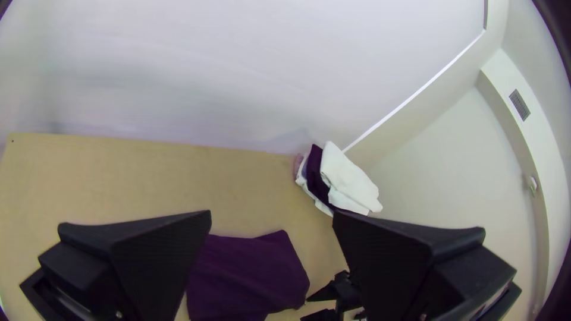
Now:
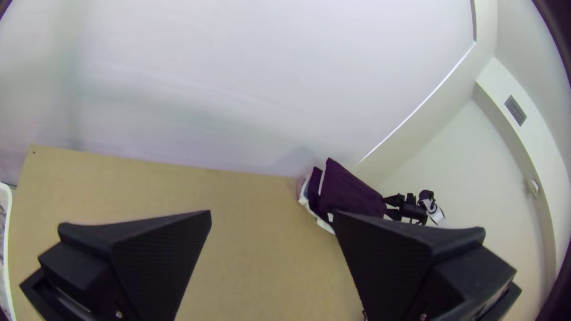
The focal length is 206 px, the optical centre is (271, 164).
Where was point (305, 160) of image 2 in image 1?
[302, 137]
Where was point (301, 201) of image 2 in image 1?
[298, 181]
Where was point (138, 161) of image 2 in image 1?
[123, 141]
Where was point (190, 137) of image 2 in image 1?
[180, 112]
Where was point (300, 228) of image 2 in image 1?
[297, 211]
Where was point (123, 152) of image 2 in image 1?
[108, 131]
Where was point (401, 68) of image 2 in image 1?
[408, 49]
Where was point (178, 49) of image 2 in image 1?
[168, 14]
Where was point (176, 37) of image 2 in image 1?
[166, 2]
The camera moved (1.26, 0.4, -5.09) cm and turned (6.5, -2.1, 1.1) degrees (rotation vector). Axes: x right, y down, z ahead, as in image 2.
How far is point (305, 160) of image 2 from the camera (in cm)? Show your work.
In image 1: (302, 137)
Lens distortion: small
Corrected for the turn = (302, 137) rotated by (-6.5, 2.1, -1.1) degrees = (309, 160)
Disparity in x = 309 - 305 = 4 px, too small to triangulate
Depth ≈ 93.1 cm
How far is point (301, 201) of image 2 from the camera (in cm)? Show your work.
In image 1: (298, 181)
Lens distortion: small
Corrected for the turn = (298, 181) rotated by (-6.5, 2.1, -1.1) degrees = (307, 204)
Disparity in x = 307 - 301 = 6 px, too small to triangulate
Depth ≈ 73.6 cm
